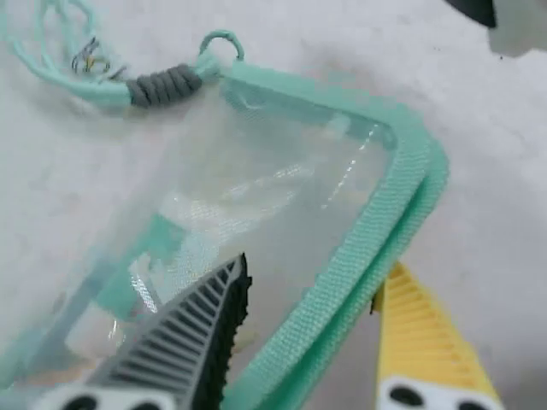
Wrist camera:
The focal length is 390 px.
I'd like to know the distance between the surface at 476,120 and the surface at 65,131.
23.3 cm
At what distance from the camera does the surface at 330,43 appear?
23.1 cm
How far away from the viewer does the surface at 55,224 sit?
21.8 cm
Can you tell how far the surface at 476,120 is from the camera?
21.0 cm
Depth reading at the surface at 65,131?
22.7 cm
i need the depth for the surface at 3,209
22.2 cm
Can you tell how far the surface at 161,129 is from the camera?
22.7 cm
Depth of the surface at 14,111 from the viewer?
23.5 cm
